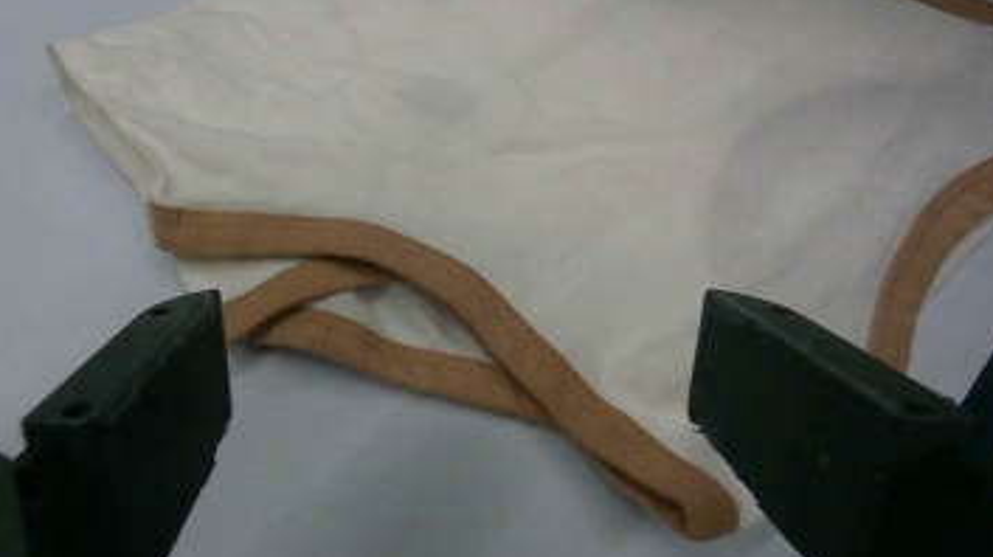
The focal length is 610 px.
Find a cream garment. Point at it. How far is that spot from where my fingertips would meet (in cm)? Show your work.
Where the fingertips would meet: at (464, 322), depth ~ 11.4 cm
Cream garment: at (485, 144), depth ~ 18.4 cm
Ahead = object depth - fingertip depth = 18.4 - 11.4 = 7.0 cm
Right of the fingertips ~ 1.2 cm
Down from the fingertips ~ -4.9 cm
Distance = sqrt(ahead**2 + right**2 + down**2) = sqrt(7.0**2 + 1.2**2 + (-4.9)**2) = 8.6 cm
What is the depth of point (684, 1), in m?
0.216
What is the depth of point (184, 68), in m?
0.193
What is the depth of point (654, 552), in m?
0.128
